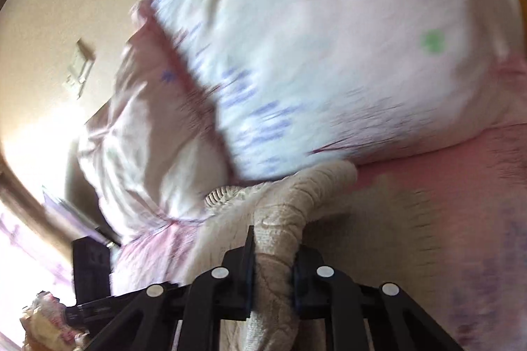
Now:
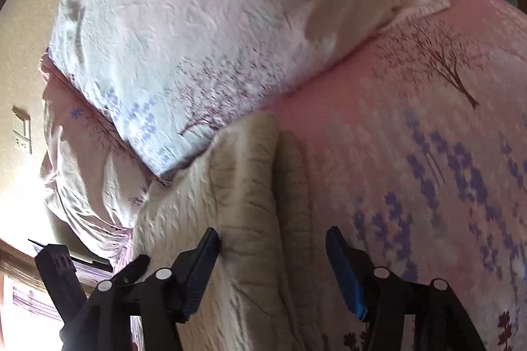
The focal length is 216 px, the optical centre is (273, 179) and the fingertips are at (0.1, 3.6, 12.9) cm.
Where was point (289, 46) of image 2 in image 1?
[446, 119]
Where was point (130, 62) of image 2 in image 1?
[298, 55]
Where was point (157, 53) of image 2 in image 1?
[338, 64]
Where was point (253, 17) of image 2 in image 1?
[437, 84]
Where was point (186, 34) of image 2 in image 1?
[379, 65]
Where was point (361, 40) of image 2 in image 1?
[481, 131]
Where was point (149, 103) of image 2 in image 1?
[297, 108]
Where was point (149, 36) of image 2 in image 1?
[338, 44]
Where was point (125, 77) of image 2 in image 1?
[279, 67]
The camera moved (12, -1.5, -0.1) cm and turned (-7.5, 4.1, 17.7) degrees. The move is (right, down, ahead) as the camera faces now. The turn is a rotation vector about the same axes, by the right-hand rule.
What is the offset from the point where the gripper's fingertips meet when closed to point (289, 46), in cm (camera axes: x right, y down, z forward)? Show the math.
In image 1: (446, 119)
Lens distortion: too large to triangulate
Depth by eye ≈ 15.6 cm
Right of the camera ≈ 1.3 cm
Down from the camera ≈ -11.2 cm
From the fingertips = (right, down, depth) - fingertips = (1.3, -11.2, 15.6) - (0.1, 3.6, 12.9) = (1.2, -14.8, 2.7) cm
Between the fingers? no
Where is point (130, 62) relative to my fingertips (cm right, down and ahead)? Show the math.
In image 1: (298, 55)
Lens distortion: too large to triangulate
Depth by eye ≈ 16.1 cm
Right of the camera ≈ -14.8 cm
Down from the camera ≈ -12.1 cm
From the fingertips = (right, down, depth) - fingertips = (-14.8, -12.1, 16.1) - (0.1, 3.6, 12.9) = (-14.9, -15.7, 3.2) cm
Between the fingers? no
